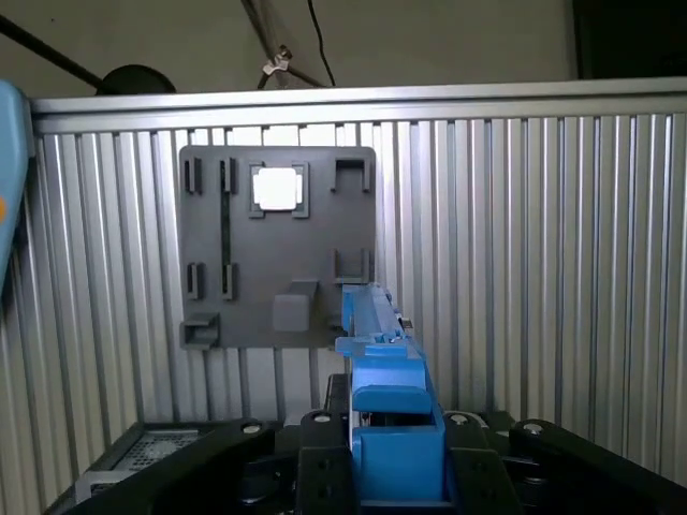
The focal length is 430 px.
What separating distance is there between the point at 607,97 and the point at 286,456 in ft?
1.70

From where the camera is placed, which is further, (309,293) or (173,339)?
(173,339)

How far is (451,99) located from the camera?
1.505 feet

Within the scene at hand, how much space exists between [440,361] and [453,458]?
38.8 cm

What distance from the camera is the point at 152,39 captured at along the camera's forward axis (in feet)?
4.15

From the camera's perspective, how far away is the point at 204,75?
1.27 m

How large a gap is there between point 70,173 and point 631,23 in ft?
4.66

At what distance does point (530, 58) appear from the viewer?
50.60 inches

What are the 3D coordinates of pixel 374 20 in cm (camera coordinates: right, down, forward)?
(9.5, -73.9, 128.5)

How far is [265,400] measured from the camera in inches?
18.54

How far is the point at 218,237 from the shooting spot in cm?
44.4

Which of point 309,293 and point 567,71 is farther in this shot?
point 567,71

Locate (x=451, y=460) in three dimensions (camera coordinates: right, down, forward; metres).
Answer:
(0.025, 0.046, 0.098)

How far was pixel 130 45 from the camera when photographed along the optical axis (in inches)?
49.78

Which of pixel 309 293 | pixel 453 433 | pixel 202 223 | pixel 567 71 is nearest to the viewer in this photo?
pixel 453 433

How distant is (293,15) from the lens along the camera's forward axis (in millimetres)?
1281

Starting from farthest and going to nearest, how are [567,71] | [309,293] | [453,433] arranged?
[567,71] → [309,293] → [453,433]

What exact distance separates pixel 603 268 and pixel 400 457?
0.46m

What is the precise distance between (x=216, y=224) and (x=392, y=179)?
19.5 cm

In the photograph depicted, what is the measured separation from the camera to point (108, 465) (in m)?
0.40

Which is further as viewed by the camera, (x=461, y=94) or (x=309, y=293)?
(x=461, y=94)

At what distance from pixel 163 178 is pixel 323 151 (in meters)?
0.18

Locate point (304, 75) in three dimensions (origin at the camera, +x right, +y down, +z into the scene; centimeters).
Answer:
(-8.9, -43.4, 97.8)
